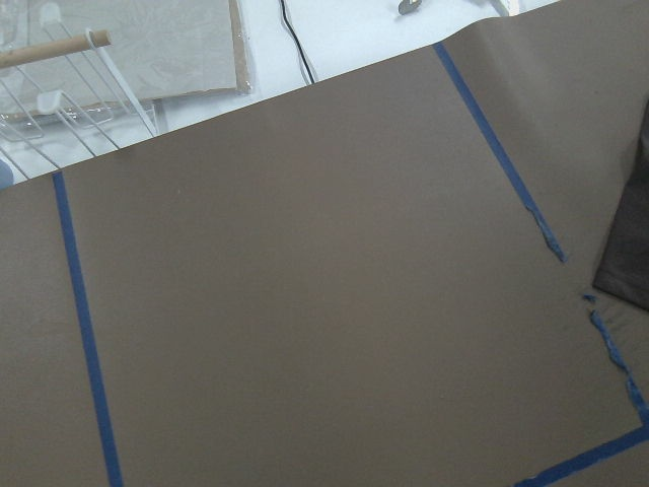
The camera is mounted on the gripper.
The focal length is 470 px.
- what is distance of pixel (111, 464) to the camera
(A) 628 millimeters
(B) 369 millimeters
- (B)
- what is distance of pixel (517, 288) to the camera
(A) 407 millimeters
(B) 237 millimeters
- (A)
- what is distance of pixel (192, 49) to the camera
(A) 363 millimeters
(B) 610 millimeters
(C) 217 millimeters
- (B)
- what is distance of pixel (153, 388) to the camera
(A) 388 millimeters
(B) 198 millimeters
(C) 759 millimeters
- (A)
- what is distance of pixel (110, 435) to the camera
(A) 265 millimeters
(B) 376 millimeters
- (B)
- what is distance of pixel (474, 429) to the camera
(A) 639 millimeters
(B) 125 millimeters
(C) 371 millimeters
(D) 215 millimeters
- (C)
